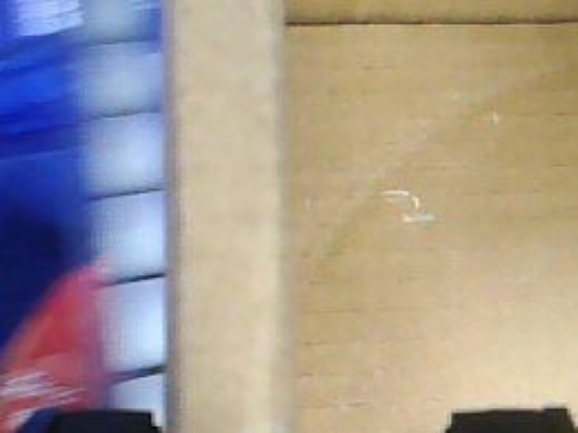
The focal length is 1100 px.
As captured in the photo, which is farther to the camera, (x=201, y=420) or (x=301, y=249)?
(x=301, y=249)

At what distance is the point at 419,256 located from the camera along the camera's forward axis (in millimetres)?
317

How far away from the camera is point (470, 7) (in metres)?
0.327

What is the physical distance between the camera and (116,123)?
0.429m

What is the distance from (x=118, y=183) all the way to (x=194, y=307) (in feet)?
1.062

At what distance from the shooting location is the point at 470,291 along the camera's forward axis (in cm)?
31.4

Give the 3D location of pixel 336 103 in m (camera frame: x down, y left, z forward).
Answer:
(-0.034, -0.014, 0.328)

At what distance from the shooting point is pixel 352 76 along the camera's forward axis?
32.9 centimetres

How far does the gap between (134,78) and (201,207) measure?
34.2cm

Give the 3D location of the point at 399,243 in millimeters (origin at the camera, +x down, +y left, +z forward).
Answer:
(8, -31, 318)

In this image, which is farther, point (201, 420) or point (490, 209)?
point (490, 209)

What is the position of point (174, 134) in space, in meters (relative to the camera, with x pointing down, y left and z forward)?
(-0.008, 0.011, 0.106)

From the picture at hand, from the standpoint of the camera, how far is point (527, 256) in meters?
0.318

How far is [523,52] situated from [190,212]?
253 mm

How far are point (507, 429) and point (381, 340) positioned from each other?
208mm

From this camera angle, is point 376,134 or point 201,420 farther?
point 376,134

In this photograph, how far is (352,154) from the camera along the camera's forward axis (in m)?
0.325

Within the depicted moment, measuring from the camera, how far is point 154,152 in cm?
42.1

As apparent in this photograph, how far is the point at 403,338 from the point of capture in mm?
309

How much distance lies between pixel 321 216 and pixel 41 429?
0.719 feet

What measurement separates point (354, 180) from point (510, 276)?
0.171ft
